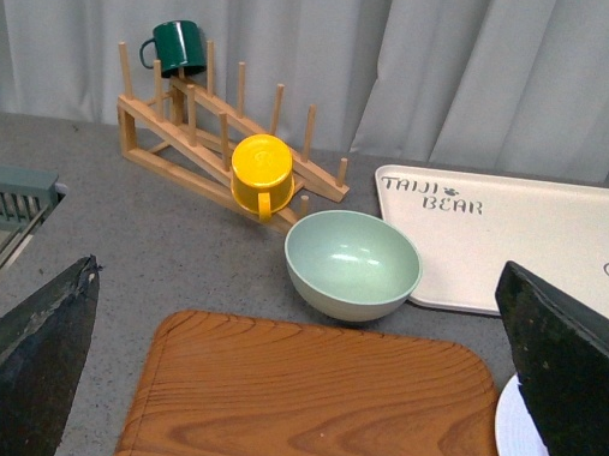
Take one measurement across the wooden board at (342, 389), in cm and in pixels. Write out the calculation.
Real size ≈ 30.7 cm
Edge pixels: (137, 389), (495, 389)
Apparent size = 495 - 137 = 358 px
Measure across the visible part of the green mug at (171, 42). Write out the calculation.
Real size ≈ 7.7 cm
Edge pixels: (170, 22), (174, 76)
Apparent size = sqrt((174 - 170)^2 + (76 - 22)^2) = 54 px
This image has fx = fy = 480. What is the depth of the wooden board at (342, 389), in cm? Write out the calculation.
Distance from the camera = focal length * real size / apparent size = 480 * 30.7 / 358 = 41.2 cm
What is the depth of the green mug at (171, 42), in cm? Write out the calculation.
Distance from the camera = focal length * real size / apparent size = 480 * 7.7 / 54 = 68.4 cm
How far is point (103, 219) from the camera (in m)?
0.597
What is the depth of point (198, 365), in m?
0.414
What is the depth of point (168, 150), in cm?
73.5
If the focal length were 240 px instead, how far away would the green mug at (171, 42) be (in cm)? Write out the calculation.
Distance from the camera = focal length * real size / apparent size = 240 * 7.7 / 54 = 34.2 cm
